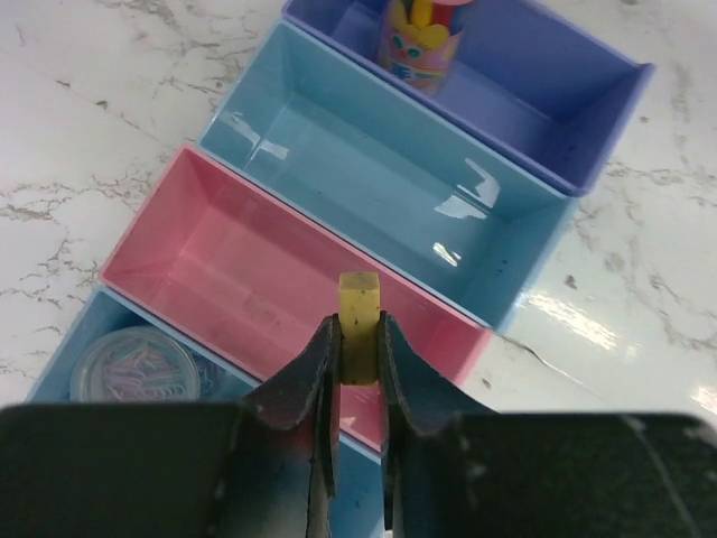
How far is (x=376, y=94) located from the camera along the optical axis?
0.711 feet

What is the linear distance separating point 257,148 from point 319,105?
4.7 cm

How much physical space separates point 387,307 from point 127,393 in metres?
0.15

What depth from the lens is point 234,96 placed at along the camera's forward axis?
20.5 centimetres

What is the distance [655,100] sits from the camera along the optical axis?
288 millimetres

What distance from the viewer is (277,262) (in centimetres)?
26.8

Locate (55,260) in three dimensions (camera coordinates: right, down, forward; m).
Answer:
(-0.189, -0.006, 0.265)

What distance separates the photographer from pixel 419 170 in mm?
274

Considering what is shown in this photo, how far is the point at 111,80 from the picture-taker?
271 mm

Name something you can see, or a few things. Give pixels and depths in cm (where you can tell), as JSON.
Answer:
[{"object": "pink-red rectangular plastic bin", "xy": [225, 263], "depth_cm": 26.7}, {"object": "pink cap", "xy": [445, 1]}, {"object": "short yellowish-brown stick", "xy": [359, 294], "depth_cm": 14.1}, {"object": "purple-blue plastic bin", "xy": [560, 91], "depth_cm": 25.3}, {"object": "small round blue cylinder", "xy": [136, 368], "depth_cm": 22.5}, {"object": "light blue plastic bin", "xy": [370, 168], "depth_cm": 27.3}]

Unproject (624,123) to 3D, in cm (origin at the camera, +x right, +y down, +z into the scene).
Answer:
(12.2, -6.9, 20.5)

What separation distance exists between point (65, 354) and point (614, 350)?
30.9cm

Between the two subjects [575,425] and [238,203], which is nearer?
[575,425]

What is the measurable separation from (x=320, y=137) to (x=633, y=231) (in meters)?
0.21

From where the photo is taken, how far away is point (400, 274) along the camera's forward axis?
203 millimetres

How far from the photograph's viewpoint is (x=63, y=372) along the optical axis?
205 millimetres

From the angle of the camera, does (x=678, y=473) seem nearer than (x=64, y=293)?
Yes

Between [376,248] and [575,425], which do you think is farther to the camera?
[376,248]
